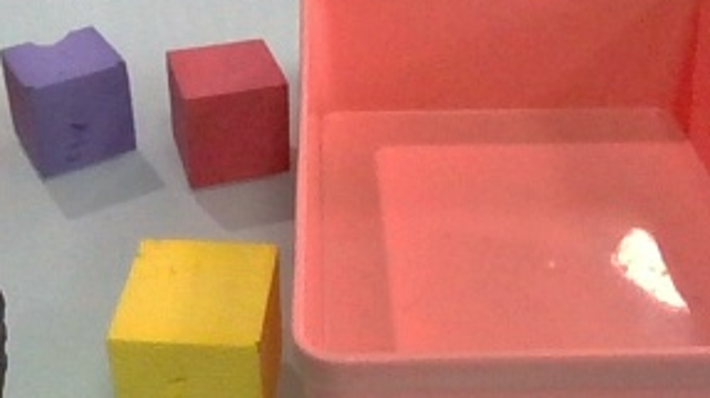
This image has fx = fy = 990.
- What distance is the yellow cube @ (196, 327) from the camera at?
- 38.1cm
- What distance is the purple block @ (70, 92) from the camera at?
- 56.2cm
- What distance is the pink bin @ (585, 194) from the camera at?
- 55.6cm
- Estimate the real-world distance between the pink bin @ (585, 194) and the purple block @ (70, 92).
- 29.7cm
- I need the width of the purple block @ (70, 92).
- 7.2cm
